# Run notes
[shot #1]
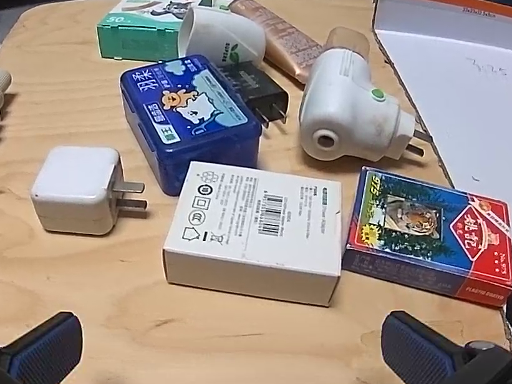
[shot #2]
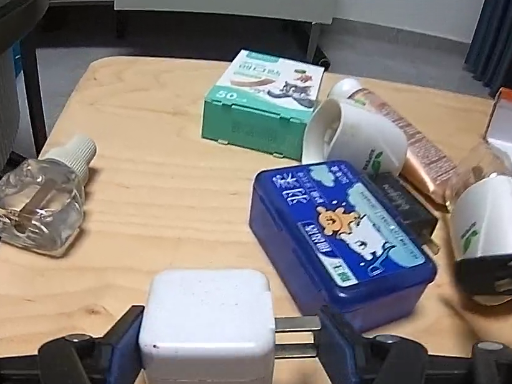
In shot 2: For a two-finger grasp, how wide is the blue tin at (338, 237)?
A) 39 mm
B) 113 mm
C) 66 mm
C
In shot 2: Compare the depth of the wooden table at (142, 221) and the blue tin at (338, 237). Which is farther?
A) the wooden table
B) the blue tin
A
